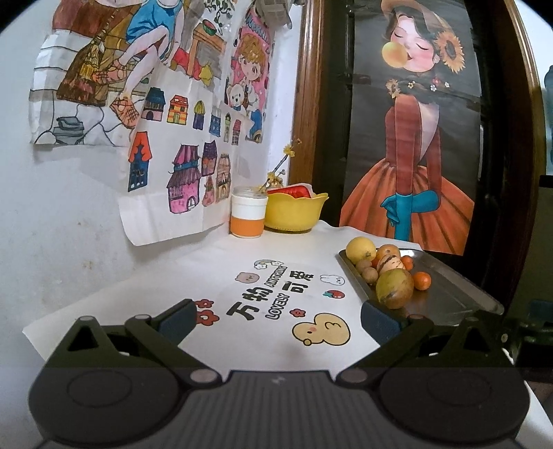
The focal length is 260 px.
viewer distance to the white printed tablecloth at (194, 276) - 352 millimetres
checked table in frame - no
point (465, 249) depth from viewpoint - 921 millimetres
